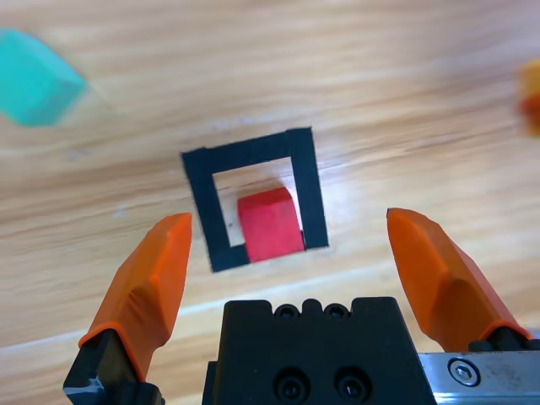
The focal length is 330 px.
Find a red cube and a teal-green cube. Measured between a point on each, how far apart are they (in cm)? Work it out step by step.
Red cube: pixel (268, 219), depth ≈ 23.0 cm
Teal-green cube: pixel (40, 84), depth ≈ 19.5 cm
Gap across the image ≈ 15.9 cm
Depth gap = 23.0 - 19.5 = 3.5 cm
Total distance = √(gap across the image² + depth gap²) = √(15.9² + 3.5²) = 16.3 cm
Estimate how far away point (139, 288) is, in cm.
9.4
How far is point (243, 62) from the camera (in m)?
0.241
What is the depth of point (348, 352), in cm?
6.6
